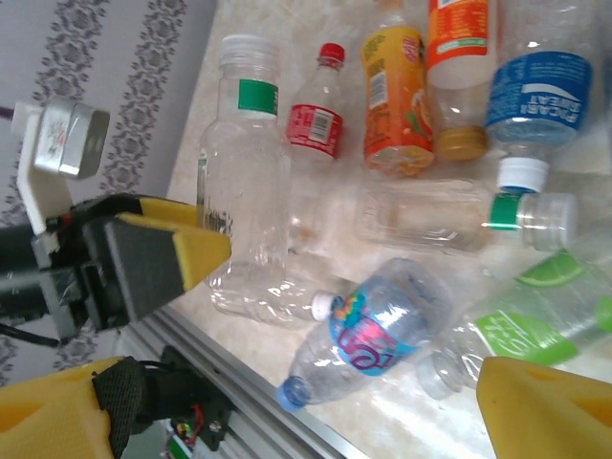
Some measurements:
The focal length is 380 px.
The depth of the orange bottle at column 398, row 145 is 0.32m.
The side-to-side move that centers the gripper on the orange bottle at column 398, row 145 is 0.08m to the right.
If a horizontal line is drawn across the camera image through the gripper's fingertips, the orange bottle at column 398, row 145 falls above it.
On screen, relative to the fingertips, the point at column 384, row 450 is lower.
